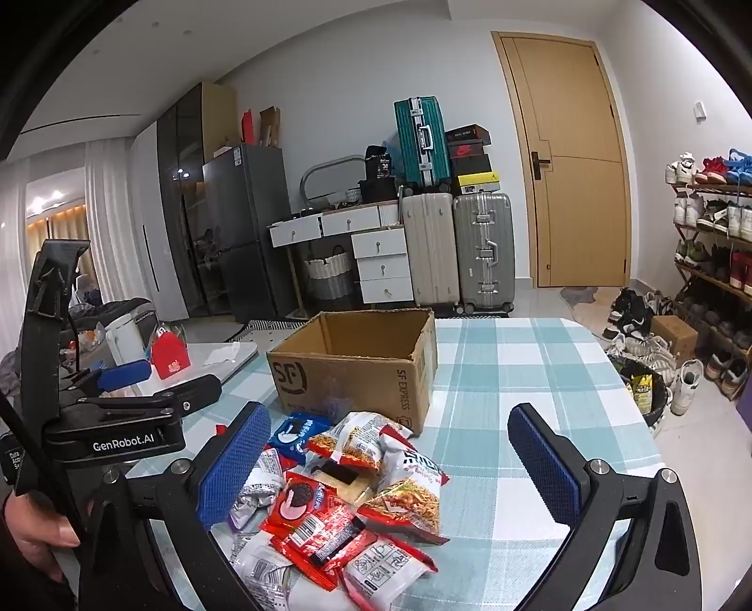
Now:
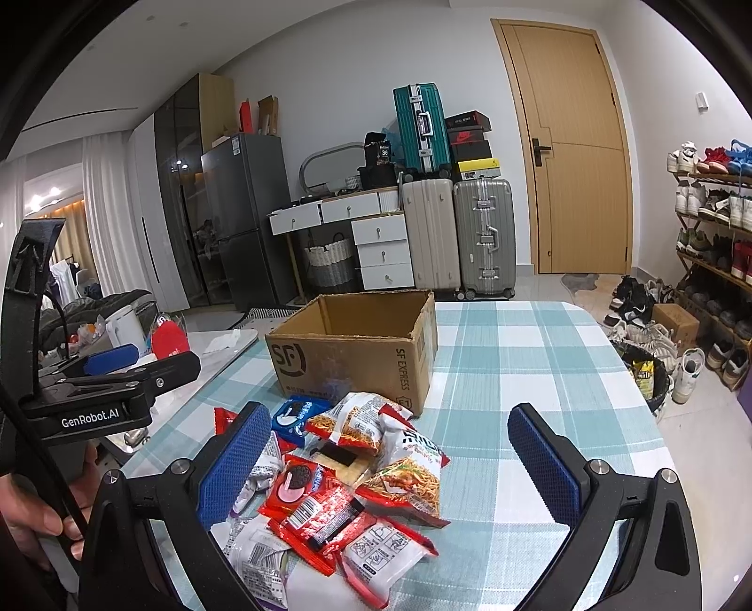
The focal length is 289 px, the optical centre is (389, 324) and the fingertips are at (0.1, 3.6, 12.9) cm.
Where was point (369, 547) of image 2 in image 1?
[370, 564]
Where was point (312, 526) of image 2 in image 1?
[314, 543]
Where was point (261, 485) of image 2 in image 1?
[263, 502]
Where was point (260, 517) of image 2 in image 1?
[262, 534]
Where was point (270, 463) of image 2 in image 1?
[272, 480]
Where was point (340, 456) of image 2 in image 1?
[341, 474]
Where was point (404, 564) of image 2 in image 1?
[405, 580]
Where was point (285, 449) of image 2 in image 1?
[286, 466]
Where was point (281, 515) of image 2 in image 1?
[284, 532]
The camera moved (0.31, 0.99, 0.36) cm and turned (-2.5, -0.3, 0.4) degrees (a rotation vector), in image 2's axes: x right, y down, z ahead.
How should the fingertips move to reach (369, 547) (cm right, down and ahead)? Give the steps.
In image 1: (370, 564)
Lens distortion: too large to triangulate
Estimated depth ≈ 18.3 cm
Right of the camera ≈ -1.6 cm
Down from the camera ≈ 18.1 cm
From the fingertips = (right, down, depth) − fingertips = (-1.6, 18.1, 18.3) − (0.1, 3.6, 12.9) = (-1.7, 14.5, 5.4) cm
Between the fingers? no
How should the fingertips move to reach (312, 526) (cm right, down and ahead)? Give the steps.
In image 1: (314, 543)
Lens distortion: too large to triangulate
Estimated depth ≈ 19.3 cm
Right of the camera ≈ -6.5 cm
Down from the camera ≈ 17.0 cm
From the fingertips = (right, down, depth) − fingertips = (-6.5, 17.0, 19.3) − (0.1, 3.6, 12.9) = (-6.6, 13.4, 6.4) cm
Between the fingers? no
